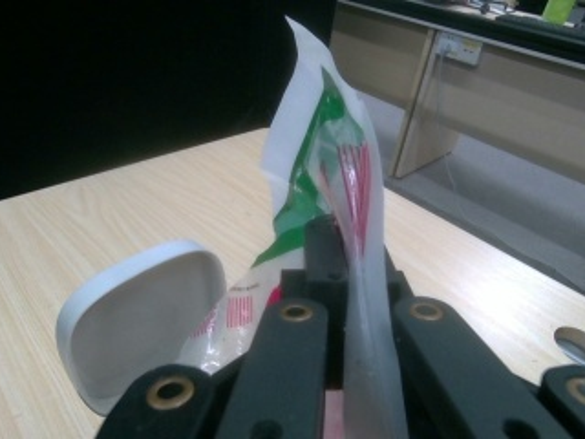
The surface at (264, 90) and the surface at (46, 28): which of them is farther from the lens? the surface at (264, 90)
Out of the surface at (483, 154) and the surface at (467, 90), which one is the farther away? The surface at (483, 154), by depth.
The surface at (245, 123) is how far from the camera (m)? Approximately 1.27 metres.
